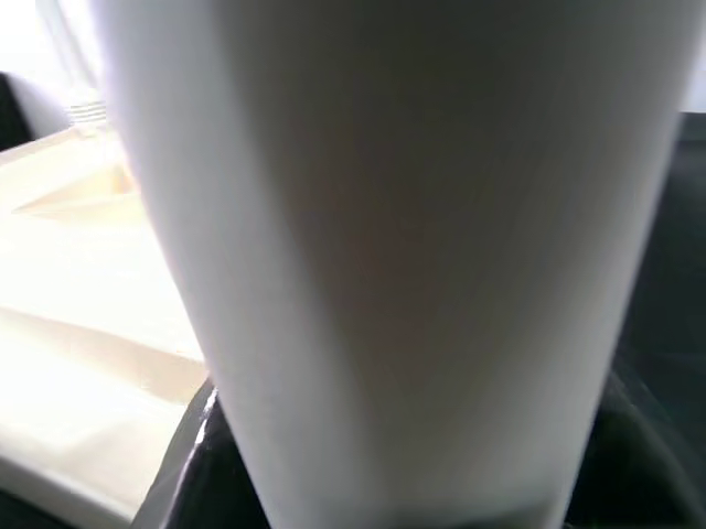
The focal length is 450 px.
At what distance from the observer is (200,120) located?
47mm

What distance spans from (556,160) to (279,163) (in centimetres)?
2.9

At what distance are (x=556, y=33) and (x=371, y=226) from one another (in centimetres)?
2.5

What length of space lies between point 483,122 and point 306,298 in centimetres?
2.8

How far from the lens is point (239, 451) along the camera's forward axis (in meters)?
0.062

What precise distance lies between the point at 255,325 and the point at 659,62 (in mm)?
53

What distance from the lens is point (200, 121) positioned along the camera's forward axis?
4.7cm

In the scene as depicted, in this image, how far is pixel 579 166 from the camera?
4.8 cm

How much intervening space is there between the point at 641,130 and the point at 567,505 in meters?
0.051

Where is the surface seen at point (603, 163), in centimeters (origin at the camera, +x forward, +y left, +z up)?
(4.9, -2.7, 1.0)

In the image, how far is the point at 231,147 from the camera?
47 mm

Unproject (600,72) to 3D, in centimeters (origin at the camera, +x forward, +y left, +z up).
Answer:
(4.4, -2.4, 1.8)

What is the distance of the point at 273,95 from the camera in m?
0.044

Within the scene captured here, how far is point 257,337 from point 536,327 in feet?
0.116

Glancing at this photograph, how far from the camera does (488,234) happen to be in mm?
50

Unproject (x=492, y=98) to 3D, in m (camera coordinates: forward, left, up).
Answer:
(0.043, -0.014, 0.016)

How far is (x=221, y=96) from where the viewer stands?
45mm

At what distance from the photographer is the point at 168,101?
47mm
